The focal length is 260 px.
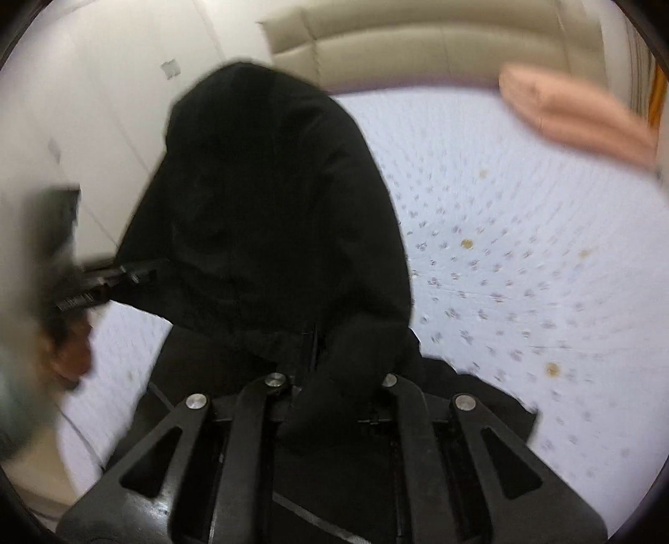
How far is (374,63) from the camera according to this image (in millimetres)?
950

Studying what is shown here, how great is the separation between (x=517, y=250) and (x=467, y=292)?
138mm

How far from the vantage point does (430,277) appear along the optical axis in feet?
1.26

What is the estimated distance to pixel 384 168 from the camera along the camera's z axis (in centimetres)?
61.8

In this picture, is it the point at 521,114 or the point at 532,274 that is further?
the point at 521,114

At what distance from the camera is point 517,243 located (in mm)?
373

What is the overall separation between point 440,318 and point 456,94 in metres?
1.14

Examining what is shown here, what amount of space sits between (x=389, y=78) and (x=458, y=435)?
53.70 inches

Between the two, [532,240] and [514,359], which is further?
[532,240]

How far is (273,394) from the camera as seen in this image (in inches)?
3.01

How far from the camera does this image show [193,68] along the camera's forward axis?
1.13 m

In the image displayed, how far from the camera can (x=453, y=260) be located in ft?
1.30

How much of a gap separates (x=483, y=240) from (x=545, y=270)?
12.8 centimetres

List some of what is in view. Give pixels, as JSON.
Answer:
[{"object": "black garment", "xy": [268, 209]}, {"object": "folded pink blanket", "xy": [577, 121]}]

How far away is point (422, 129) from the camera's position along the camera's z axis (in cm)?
74.1

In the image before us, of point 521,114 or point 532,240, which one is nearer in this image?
point 532,240

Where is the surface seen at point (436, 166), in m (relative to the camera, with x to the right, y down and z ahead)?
(0.266, -0.261, 0.576)

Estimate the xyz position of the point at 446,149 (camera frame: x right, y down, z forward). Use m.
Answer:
(0.328, -0.343, 0.623)
